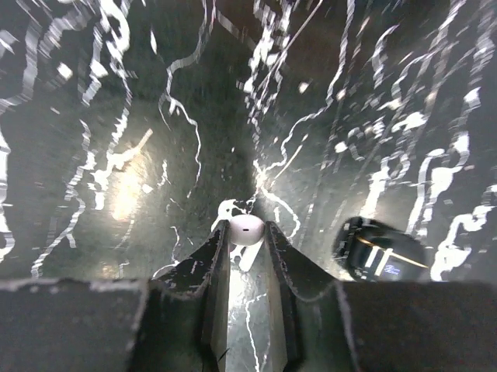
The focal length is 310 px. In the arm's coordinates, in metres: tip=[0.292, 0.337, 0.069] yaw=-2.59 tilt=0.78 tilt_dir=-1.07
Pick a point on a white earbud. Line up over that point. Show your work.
White earbud: pixel (246, 229)
Spot straight below the gripper: (247, 228)
Gap right in the image ≈ -0.001 m
Gap up in the image ≈ 0.002 m
Image right, in the arm's axes = (cos(yaw), sin(yaw)) = (cos(-2.59), sin(-2.59)) = (-0.852, -0.524)
Image up, in the arm's axes = (-sin(yaw), cos(yaw)) = (0.524, -0.852)
Move = gap right * image right + gap up * image up = -0.001 * (-0.852, -0.524) + 0.002 * (0.524, -0.852) = (0.002, -0.001) m
Target = tip + move = (0.292, 0.337) + (0.002, -0.001) = (0.294, 0.336) m
Distance to move = sqrt(0.002^2 + (-0.001)^2) = 0.002 m
Already lined up (within 0.02 m)? 0.002 < 0.02, so yes
